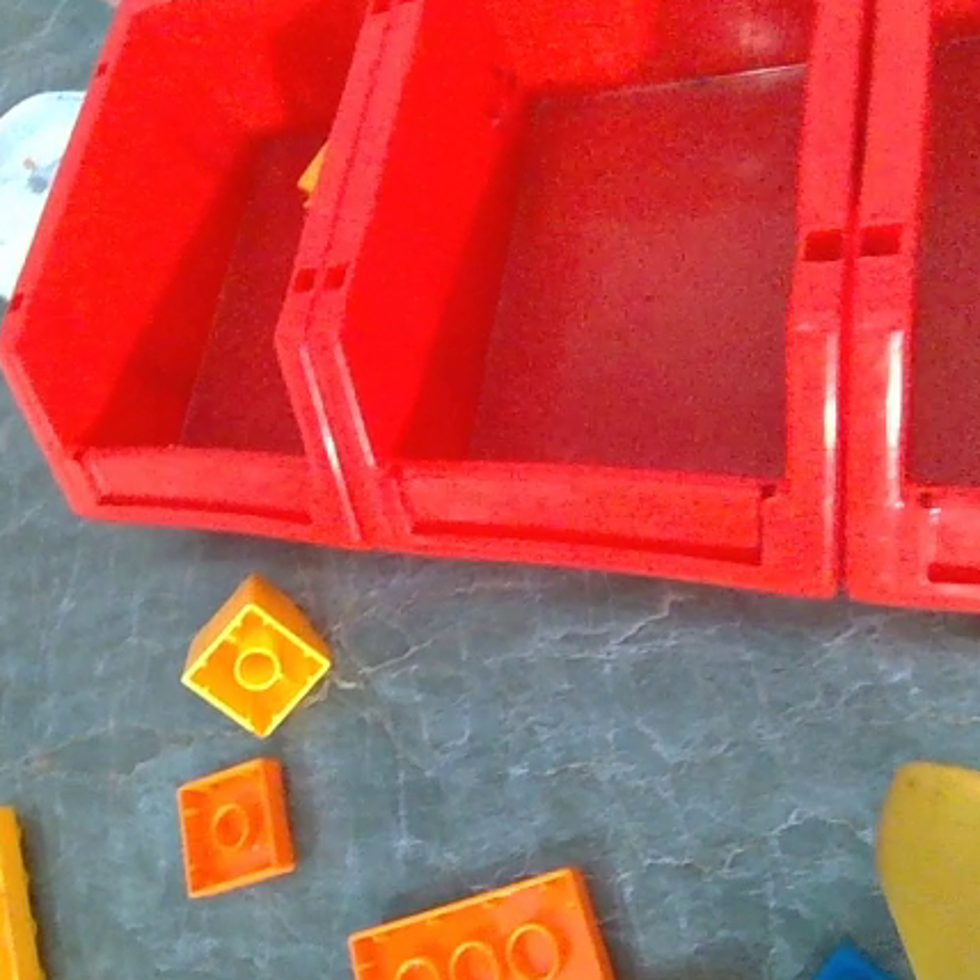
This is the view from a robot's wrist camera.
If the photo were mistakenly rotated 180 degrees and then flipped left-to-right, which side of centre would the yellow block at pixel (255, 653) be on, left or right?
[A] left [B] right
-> [A] left
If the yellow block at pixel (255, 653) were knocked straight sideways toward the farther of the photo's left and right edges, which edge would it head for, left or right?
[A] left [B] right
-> [B] right
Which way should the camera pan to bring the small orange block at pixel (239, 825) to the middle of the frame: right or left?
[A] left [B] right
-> [A] left
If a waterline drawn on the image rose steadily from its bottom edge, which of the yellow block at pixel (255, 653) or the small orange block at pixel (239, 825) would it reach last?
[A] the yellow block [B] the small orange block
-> [A] the yellow block
